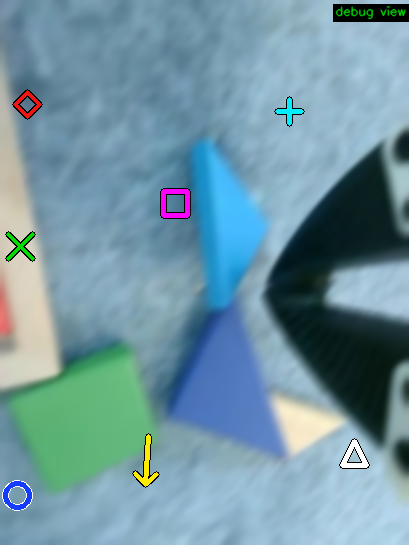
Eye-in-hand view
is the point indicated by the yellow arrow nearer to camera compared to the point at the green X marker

nope

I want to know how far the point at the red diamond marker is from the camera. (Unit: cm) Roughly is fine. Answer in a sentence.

From the viewpoint of this photo, the point at the red diamond marker is 10 centimetres away.

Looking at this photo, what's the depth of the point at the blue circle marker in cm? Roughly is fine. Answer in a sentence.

The point at the blue circle marker is at a depth of 12 centimetres.

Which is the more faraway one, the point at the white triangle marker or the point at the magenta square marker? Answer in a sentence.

Of the pair the point at the white triangle marker and the point at the magenta square marker, the one farther out is the point at the white triangle marker.

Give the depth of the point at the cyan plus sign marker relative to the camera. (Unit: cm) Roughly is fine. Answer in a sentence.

The point at the cyan plus sign marker lies at roughly 12 centimetres from the camera.

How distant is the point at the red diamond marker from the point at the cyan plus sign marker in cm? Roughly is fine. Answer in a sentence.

The segment joining the point at the cyan plus sign marker and the point at the red diamond marker has a length of 8 centimetres.

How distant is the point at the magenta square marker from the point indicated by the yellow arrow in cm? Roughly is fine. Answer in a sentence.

Between the point indicated by the yellow arrow and the point at the magenta square marker, the distance is 10 centimetres.

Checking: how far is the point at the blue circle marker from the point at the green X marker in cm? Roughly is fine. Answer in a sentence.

The real-world distance between the point at the blue circle marker and the point at the green X marker is approximately 8 centimetres.

